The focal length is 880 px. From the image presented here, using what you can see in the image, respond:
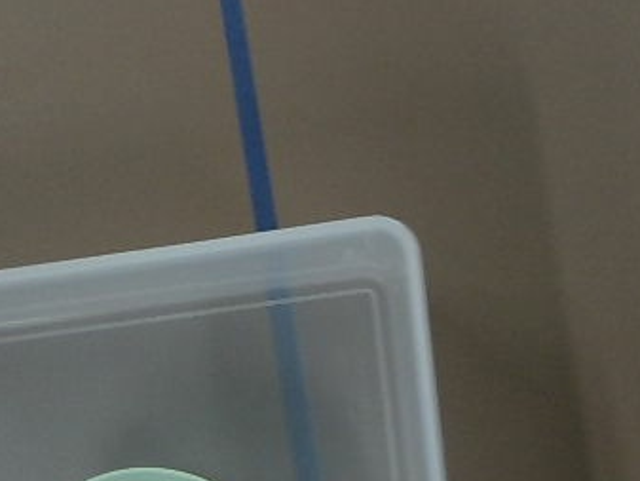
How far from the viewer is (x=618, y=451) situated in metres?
0.43

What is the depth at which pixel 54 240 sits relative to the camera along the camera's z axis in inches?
17.57

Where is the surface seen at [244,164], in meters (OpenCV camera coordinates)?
(-0.039, -0.039, 0.453)

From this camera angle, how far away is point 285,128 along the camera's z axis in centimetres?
45.4

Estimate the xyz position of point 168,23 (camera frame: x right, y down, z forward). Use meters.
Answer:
(-0.081, -0.116, 0.466)

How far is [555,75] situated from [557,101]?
0.047 feet

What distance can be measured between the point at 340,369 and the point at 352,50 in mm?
166

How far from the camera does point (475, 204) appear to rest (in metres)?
0.45

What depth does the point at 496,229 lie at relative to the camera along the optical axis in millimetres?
445

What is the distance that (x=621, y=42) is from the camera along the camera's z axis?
45.2cm

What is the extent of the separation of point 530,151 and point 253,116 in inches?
5.67

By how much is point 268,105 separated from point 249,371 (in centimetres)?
13.6

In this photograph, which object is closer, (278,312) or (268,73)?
(278,312)

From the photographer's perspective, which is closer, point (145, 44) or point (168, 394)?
point (168, 394)

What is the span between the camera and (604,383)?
17.02 inches

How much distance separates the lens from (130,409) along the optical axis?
1.379 ft

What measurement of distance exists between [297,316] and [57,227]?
130 millimetres

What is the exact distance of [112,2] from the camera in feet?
1.54

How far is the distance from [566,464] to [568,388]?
0.115 feet

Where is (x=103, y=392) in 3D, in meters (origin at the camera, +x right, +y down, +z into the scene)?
(-0.101, 0.071, 0.422)
